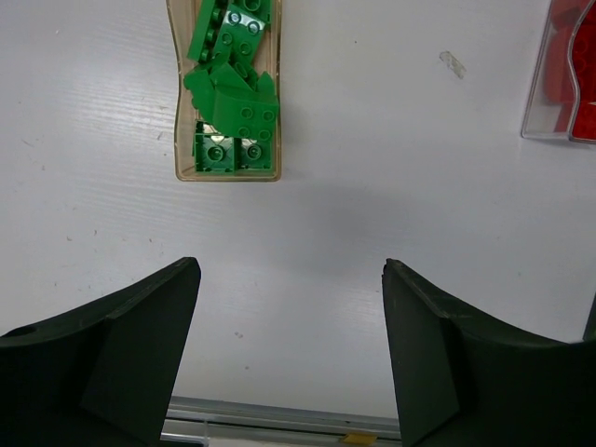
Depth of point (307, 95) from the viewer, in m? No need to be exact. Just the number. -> 0.33
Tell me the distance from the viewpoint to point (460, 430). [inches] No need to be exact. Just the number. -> 3
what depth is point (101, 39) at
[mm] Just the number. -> 309
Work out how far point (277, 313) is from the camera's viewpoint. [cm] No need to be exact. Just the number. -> 38
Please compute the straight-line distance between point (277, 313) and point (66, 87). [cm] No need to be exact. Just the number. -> 29
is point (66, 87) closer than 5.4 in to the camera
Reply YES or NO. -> NO
